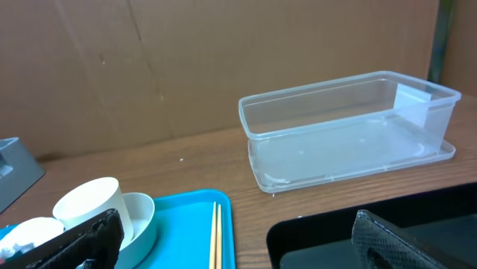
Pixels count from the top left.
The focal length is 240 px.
Relative to where the gripper currently aims, the chopstick at column 216, row 235 lies 2.7 cm to the left and 18.4 cm down.
The side-to-side move that centers the gripper on the cup is 17.7 cm to the left.
In the gripper's forward direction, the gap from the tips to the cup measures 16.6 cm.
Projected onto the approach axis, the distance from the fingertips to the chopstick at column 216, row 235 comes to 16.4 cm.
